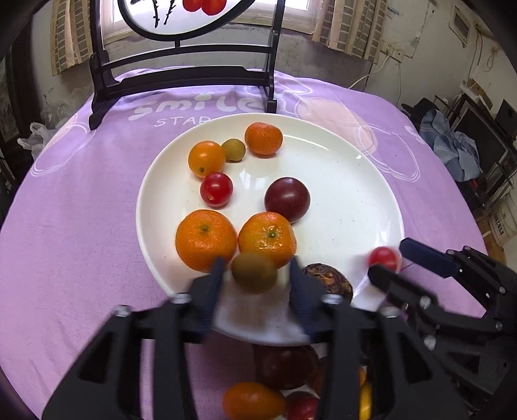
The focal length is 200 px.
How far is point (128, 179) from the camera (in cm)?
19.2
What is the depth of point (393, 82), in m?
0.759
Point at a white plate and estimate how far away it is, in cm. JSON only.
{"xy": [355, 200], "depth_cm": 20.5}
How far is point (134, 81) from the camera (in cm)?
27.2
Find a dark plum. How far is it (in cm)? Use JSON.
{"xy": [284, 367], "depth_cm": 9.1}
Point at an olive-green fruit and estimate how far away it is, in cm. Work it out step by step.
Location: (254, 272)
Endpoints: (231, 272), (277, 275)
Apparent span = sqrt((277 - 231)^2 + (275 - 272)^2) = 46 px
Real span ≈ 2.6 cm
Depth = focal length * real span / apparent span = 200 * 2.6 / 46 = 11.3 cm
